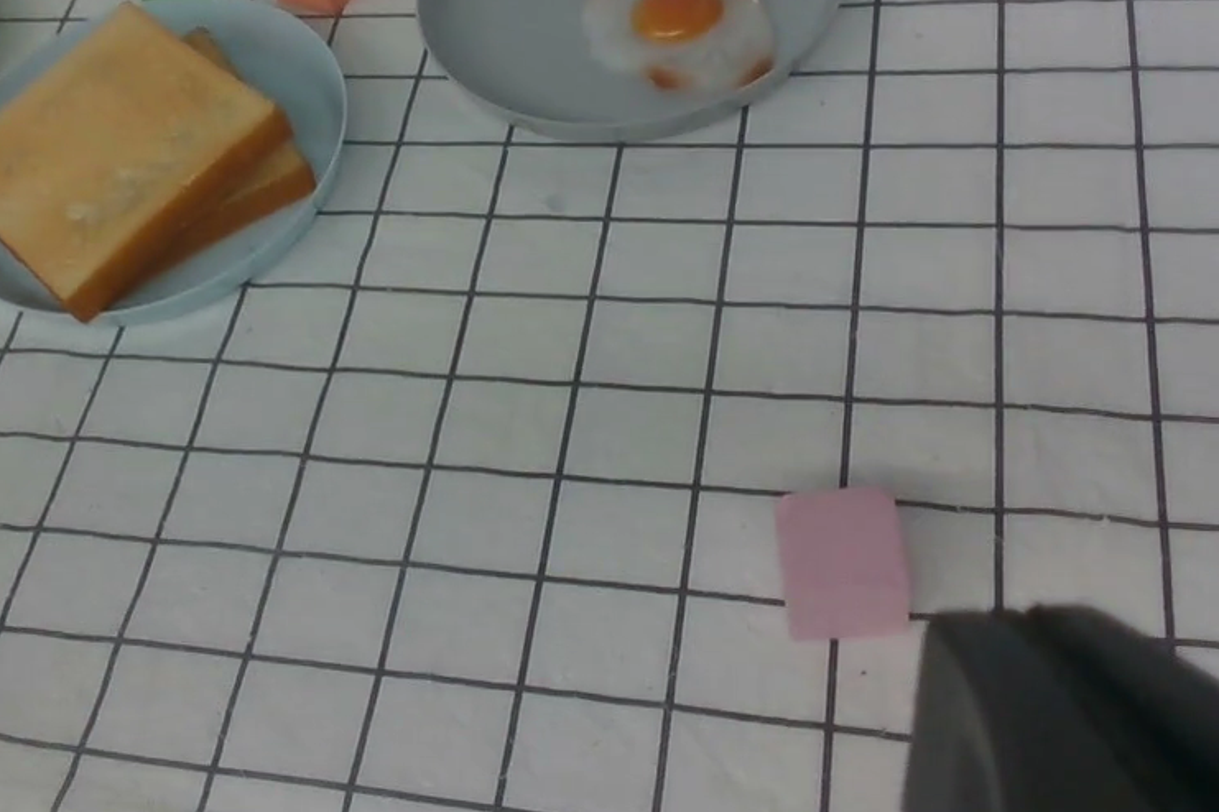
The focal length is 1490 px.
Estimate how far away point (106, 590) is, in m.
0.541
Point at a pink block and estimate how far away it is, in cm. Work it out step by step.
Location: (839, 562)
Endpoints: (837, 488), (852, 640)
Apparent size = √((852 − 837)² + (640 − 488)²) = 153 px
True size ≈ 4.7 cm
Depth = focal length × true size ÷ apparent size = 1490 × 4.7 ÷ 153 = 45.8 cm
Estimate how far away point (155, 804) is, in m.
0.487
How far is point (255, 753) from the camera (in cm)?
48.9
